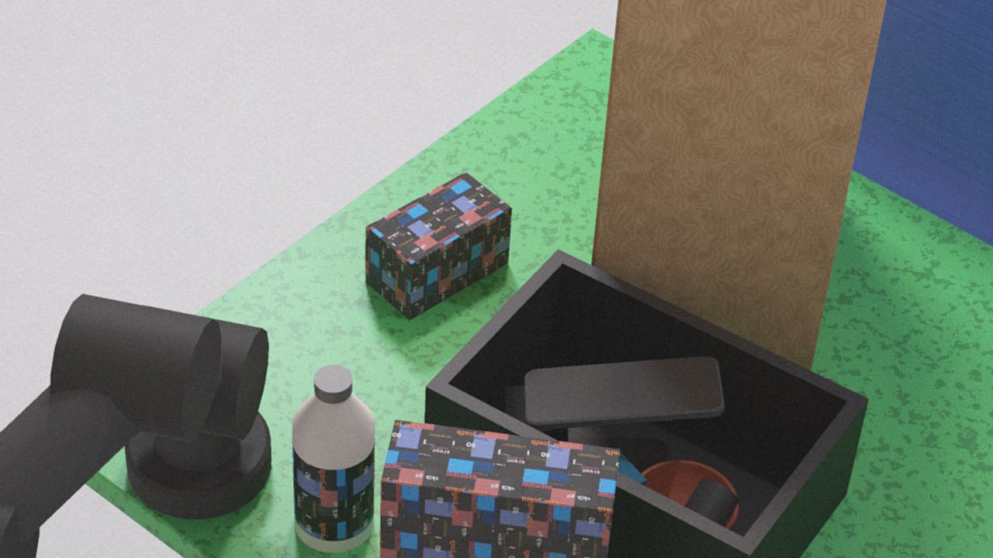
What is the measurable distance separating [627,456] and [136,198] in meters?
1.448

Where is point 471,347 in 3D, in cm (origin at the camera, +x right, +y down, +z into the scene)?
(-2.1, 5.6, 188.5)

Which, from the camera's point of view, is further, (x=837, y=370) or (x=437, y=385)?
(x=837, y=370)

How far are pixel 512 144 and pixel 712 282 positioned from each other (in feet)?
1.130

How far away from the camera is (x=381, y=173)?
3.306 meters

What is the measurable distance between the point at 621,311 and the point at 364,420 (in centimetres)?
27.3

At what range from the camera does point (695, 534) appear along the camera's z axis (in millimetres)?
1764

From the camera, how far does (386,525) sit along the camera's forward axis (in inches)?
66.95

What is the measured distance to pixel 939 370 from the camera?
6.752 feet

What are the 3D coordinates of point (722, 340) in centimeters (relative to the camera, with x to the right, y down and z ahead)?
(18.8, 5.1, 190.4)

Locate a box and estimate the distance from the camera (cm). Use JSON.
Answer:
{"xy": [437, 245], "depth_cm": 204.3}

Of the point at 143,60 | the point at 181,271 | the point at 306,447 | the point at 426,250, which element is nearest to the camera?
the point at 306,447

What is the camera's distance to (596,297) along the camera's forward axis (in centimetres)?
196.3

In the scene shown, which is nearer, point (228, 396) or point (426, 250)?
point (228, 396)

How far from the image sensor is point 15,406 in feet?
9.682

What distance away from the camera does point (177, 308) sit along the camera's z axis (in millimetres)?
3092

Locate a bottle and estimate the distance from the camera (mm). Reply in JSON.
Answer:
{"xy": [333, 464], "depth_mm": 1801}

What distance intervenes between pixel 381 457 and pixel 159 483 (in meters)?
0.195

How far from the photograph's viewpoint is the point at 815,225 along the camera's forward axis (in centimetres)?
192.8
